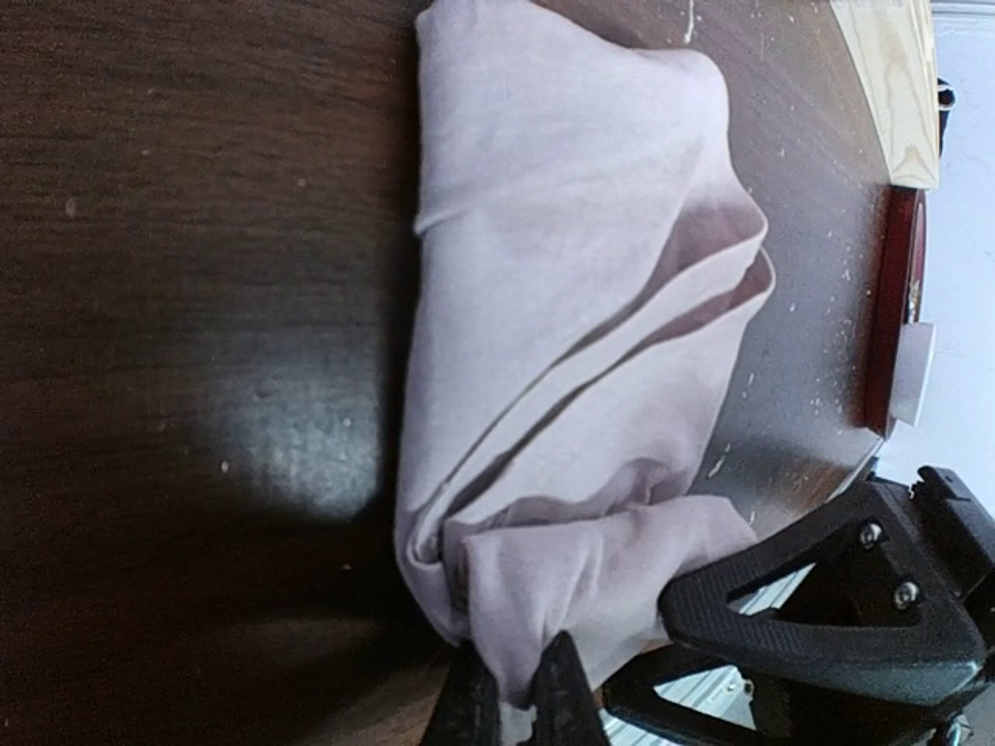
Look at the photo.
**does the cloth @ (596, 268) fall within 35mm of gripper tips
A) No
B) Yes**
A)

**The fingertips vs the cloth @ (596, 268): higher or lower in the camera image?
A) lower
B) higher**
A)

